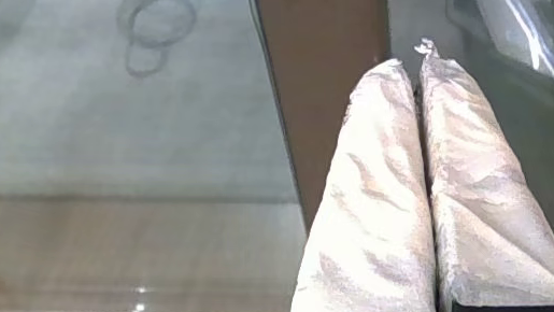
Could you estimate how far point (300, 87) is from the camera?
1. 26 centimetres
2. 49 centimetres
2
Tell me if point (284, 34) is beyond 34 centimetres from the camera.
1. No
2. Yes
2
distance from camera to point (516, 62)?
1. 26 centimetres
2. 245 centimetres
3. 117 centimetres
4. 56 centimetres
4
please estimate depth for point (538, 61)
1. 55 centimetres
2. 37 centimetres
1
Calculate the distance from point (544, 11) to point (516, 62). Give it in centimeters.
6 centimetres.
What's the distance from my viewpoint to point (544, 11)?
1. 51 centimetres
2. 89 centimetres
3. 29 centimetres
1
